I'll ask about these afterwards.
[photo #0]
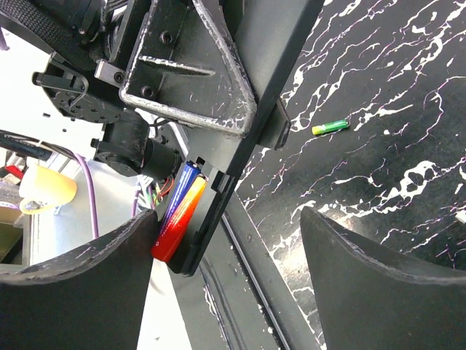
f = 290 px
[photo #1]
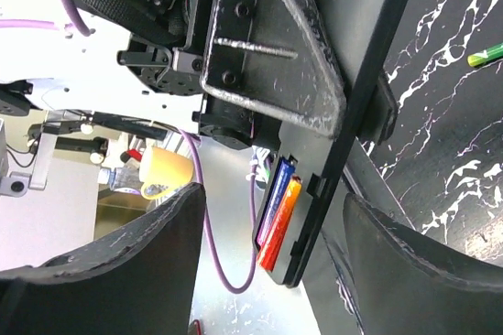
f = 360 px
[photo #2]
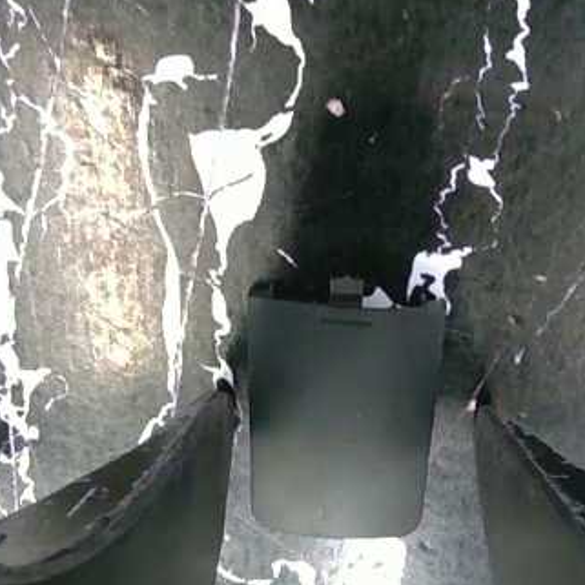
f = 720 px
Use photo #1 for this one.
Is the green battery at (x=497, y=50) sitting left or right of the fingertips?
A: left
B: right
B: right
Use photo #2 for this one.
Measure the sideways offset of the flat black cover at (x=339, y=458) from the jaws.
Left by 0.3 cm
